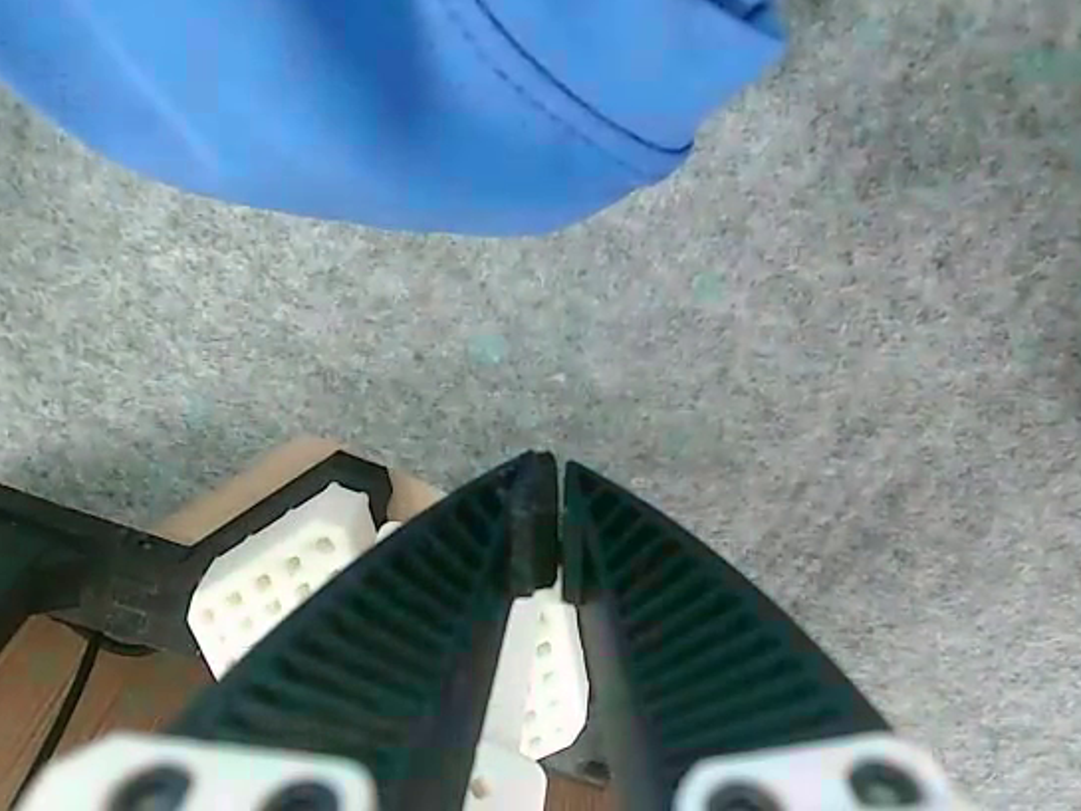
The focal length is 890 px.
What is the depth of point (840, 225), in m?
0.19
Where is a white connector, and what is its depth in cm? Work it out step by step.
Position in the image: (280, 574)
Edges: (195, 636), (361, 492)
Size in pixels = √((361 − 195)² + (636 − 492)²) = 220 px
True size ≈ 5.7 cm
Depth = focal length × true size / size in pixels = 890 × 5.7 / 220 = 23.1 cm
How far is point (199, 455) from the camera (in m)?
0.23
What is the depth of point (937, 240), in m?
0.19
